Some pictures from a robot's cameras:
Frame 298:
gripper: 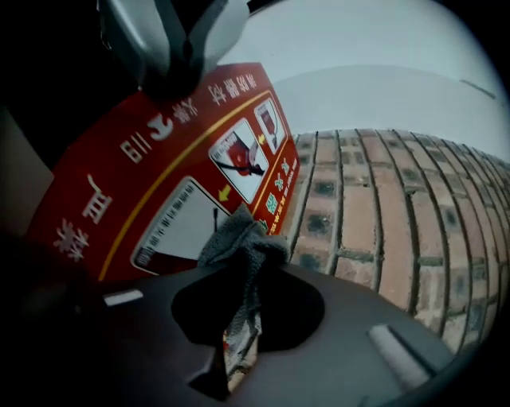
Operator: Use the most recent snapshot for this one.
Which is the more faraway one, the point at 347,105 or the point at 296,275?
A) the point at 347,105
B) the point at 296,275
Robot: A)
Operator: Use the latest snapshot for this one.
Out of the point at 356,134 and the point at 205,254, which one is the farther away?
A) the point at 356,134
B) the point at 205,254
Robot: A)
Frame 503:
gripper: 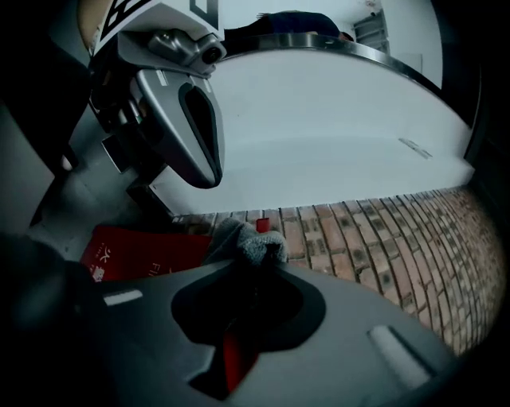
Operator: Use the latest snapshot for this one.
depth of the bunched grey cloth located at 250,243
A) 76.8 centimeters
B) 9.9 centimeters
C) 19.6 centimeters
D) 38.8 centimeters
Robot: B)
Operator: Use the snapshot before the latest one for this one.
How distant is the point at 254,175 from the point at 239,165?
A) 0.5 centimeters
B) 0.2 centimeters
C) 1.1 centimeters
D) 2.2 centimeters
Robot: D)
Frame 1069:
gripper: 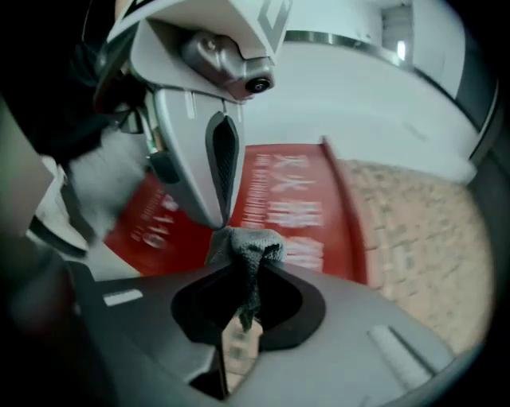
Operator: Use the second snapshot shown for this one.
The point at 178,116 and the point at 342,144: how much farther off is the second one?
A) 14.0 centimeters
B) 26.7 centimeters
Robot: B)
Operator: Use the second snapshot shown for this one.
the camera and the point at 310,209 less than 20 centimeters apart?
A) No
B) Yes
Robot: A)
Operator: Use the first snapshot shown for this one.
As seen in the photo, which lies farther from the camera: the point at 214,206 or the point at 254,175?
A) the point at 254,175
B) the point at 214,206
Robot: A)
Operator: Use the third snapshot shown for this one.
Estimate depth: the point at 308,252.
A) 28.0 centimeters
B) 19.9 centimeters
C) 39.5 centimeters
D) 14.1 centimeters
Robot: D)
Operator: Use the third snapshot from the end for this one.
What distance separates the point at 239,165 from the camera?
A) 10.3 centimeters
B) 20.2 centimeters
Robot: A)
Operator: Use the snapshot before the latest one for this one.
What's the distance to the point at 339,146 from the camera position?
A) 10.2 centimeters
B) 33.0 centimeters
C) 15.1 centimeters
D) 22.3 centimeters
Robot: B)
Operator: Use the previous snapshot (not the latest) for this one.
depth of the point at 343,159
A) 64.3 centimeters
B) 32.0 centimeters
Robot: B)
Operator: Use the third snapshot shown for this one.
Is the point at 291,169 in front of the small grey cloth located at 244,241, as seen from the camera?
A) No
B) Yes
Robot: A)
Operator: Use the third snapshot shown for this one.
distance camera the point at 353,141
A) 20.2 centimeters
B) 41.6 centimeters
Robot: B)
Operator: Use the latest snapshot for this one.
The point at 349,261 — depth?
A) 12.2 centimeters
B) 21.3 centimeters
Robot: A)
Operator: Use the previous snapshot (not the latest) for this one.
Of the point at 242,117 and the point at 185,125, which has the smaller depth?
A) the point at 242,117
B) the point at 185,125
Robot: B)
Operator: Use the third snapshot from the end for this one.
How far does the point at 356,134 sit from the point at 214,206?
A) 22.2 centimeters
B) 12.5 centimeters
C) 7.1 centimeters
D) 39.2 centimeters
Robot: D)
